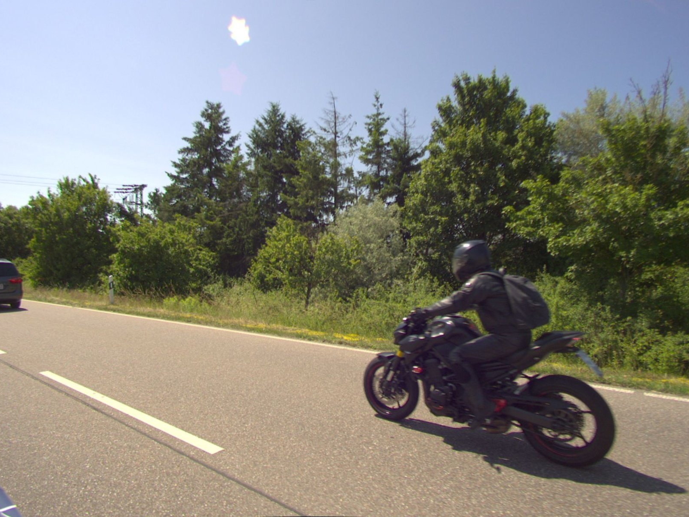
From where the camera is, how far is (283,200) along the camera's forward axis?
2906 centimetres

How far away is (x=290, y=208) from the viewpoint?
94.3 feet

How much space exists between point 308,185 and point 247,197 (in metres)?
11.1

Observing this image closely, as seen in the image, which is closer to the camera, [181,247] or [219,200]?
[181,247]

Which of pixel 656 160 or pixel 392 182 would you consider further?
pixel 392 182

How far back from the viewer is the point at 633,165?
9.13 m

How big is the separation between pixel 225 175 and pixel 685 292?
26944 mm

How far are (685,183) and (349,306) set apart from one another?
8549 mm

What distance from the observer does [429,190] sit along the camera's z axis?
15.1m

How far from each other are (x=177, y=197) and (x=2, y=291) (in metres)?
21.8

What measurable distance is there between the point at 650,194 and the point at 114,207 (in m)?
30.1

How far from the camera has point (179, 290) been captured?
21082mm

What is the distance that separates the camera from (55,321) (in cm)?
1117

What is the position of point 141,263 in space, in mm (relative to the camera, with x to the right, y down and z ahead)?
(-9770, 241, 20029)

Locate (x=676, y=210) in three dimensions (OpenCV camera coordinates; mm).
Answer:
(6002, -855, 8270)

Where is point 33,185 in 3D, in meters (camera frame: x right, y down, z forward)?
(-26.48, -6.09, 34.72)

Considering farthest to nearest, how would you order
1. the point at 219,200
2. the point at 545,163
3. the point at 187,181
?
the point at 187,181 > the point at 219,200 > the point at 545,163

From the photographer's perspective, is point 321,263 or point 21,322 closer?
point 21,322

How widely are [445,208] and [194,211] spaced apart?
22898mm

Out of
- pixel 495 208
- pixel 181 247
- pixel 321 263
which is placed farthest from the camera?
pixel 181 247

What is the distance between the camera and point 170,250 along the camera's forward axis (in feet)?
67.2

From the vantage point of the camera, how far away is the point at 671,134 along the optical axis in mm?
9415

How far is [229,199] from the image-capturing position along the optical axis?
99.6 feet
